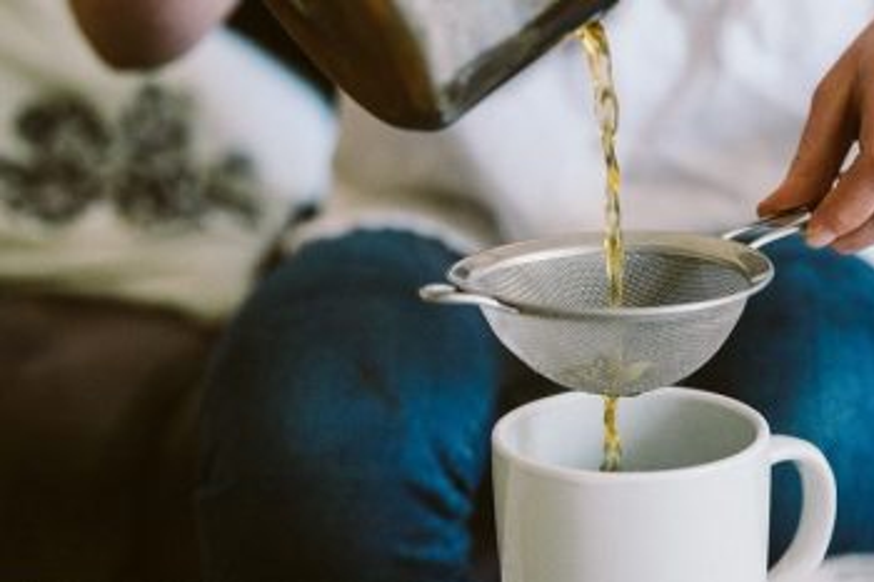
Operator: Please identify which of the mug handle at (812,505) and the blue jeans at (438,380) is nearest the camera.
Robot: the mug handle
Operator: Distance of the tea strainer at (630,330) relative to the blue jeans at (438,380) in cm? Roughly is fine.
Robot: 25 cm
